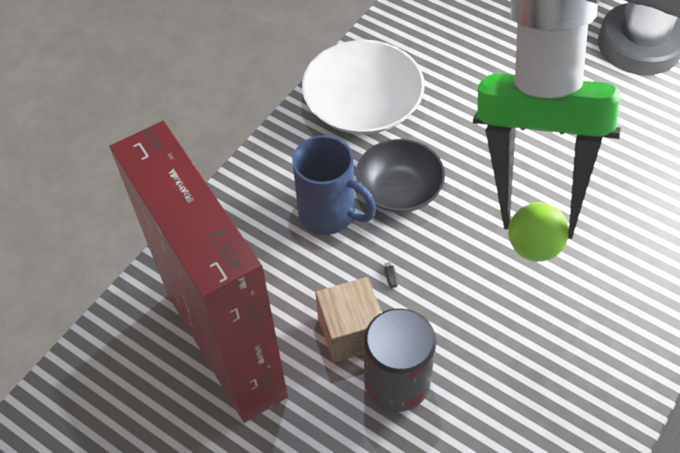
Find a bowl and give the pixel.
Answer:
(363, 86)

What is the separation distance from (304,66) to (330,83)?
110.6 centimetres

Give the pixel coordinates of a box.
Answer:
(205,267)

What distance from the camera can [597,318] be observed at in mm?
1023

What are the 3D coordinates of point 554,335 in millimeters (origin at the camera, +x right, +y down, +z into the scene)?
(247, 125, 1012)

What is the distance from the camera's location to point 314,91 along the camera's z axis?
3.913ft

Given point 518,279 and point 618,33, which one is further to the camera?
point 618,33

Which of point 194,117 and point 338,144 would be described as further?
point 194,117

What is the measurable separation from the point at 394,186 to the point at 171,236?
1.424 ft

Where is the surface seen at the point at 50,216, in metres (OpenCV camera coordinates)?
(-0.676, -0.022, 2.055)

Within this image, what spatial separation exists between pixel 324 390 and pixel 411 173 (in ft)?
1.040

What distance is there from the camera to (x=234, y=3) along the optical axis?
7.983ft

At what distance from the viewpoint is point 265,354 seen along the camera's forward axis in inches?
34.10

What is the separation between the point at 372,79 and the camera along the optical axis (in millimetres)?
1227

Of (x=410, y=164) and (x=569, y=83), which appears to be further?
(x=410, y=164)

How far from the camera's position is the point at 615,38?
4.000 feet

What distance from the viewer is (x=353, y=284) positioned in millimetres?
985

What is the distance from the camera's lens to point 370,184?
44.28 inches

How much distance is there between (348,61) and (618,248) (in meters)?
0.443
